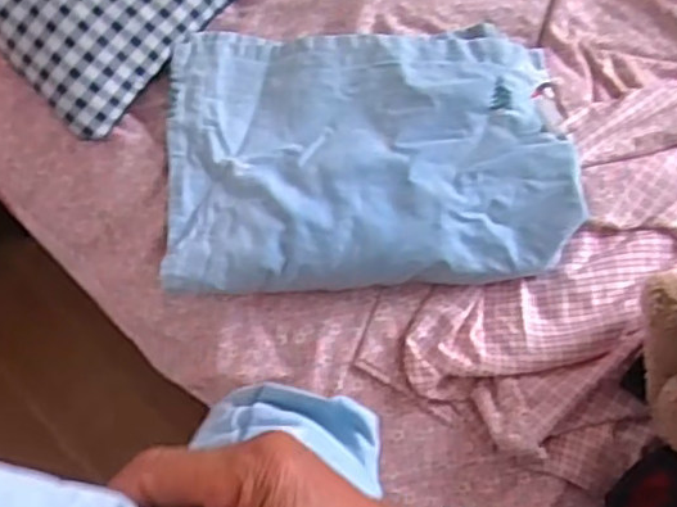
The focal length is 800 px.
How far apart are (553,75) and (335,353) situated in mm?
335

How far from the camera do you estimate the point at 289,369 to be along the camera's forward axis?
71.4 centimetres

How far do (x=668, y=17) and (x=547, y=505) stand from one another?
1.585 ft

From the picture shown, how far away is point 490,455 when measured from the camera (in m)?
0.681

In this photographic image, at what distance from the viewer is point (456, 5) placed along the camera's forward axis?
788 millimetres

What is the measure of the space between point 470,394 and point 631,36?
15.58 inches

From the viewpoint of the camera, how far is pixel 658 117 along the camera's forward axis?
29.14 inches

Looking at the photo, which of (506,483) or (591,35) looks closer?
(506,483)

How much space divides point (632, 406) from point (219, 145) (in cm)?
43.4

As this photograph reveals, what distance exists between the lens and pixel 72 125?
2.434ft

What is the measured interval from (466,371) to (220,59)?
37.3 cm

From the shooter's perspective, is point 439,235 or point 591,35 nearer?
point 439,235

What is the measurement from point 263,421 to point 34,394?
902 millimetres

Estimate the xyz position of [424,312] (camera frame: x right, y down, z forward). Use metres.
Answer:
(0.077, 0.053, 0.707)

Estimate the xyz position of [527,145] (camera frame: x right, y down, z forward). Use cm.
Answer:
(16.5, -9.4, 69.3)

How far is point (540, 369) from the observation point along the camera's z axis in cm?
67.2

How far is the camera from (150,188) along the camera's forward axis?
752 mm

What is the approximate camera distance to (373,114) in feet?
2.409

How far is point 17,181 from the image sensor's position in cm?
80.7

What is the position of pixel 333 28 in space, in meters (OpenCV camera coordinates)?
(-0.005, -0.221, 0.782)
